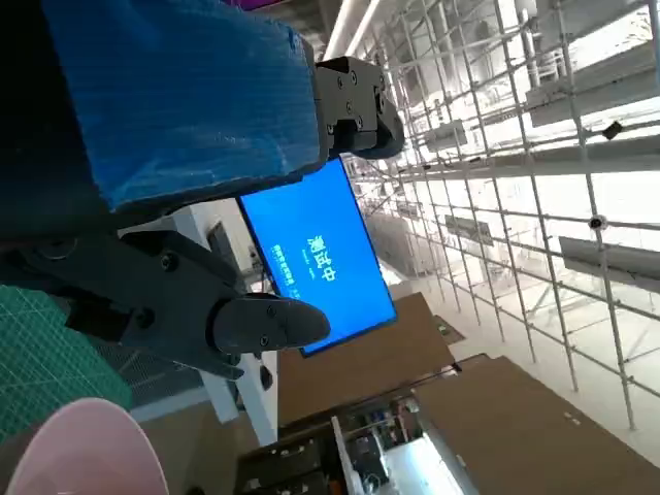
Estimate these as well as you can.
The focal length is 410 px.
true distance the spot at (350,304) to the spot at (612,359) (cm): 281
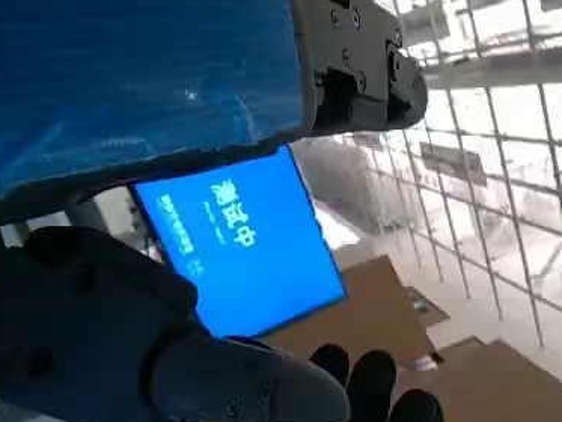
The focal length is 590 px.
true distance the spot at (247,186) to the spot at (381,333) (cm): 263
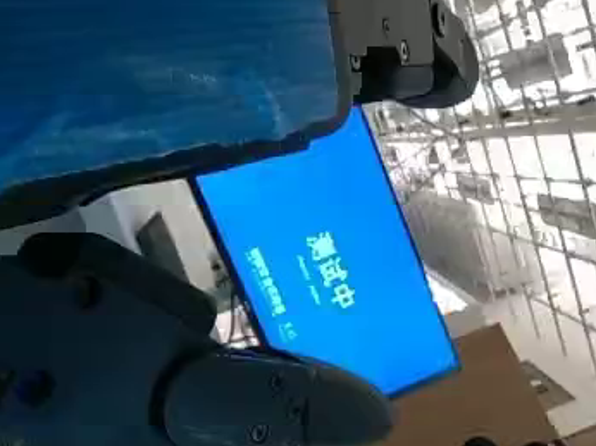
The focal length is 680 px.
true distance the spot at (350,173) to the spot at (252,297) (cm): 30
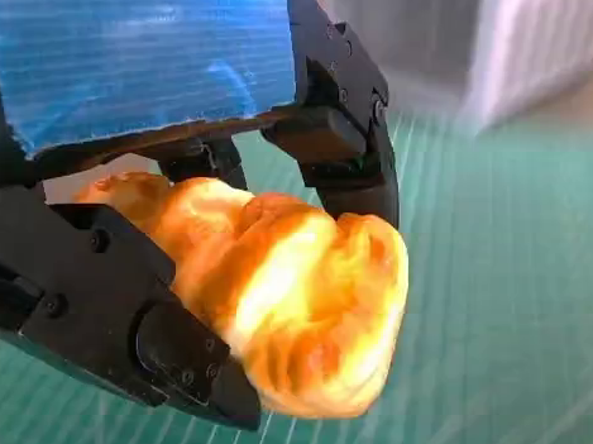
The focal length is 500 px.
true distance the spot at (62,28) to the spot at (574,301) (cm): 26
